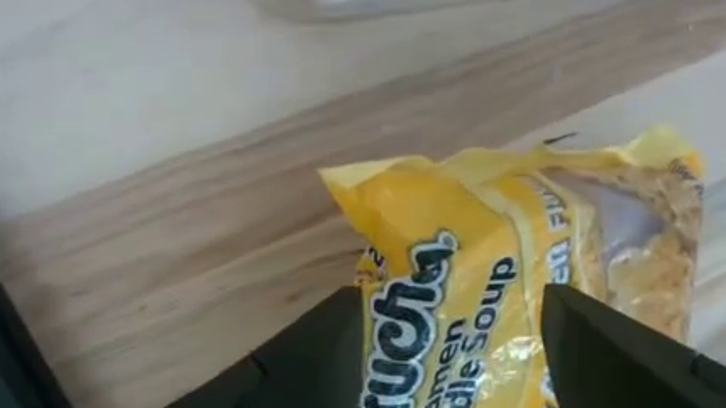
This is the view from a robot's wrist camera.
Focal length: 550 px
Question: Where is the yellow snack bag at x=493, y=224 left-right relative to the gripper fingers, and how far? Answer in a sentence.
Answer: I'd say 0.9 centimeters to the right.

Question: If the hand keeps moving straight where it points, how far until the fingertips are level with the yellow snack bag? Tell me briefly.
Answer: About 2.3 centimeters, forward only.

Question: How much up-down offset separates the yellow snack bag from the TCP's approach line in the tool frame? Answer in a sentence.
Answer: You need 1.0 centimeters up.

